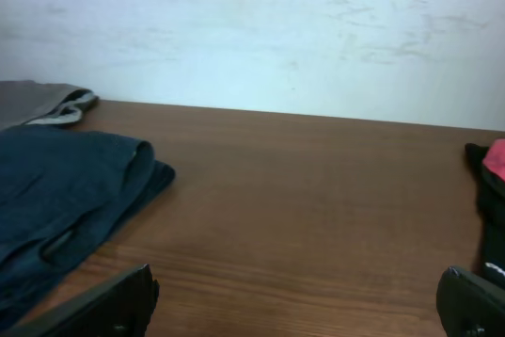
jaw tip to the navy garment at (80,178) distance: 375 millimeters
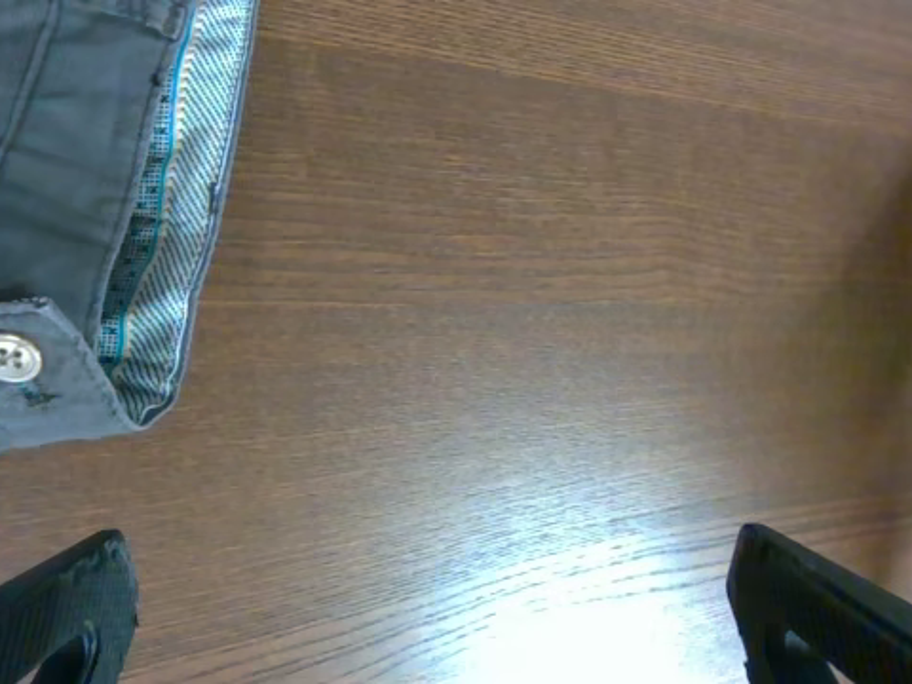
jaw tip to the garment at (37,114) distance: 179 millimeters
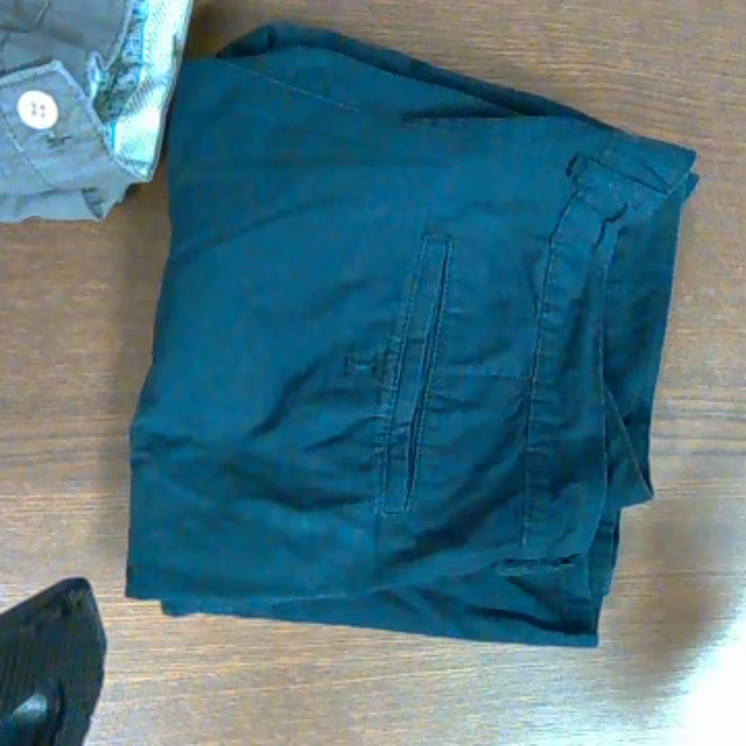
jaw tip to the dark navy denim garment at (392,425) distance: 232 millimeters
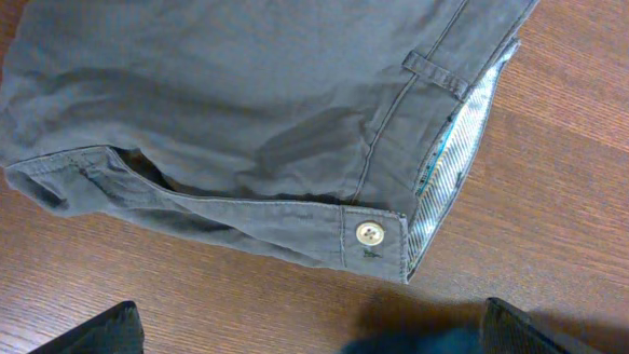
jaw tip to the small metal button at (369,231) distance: 106 millimeters
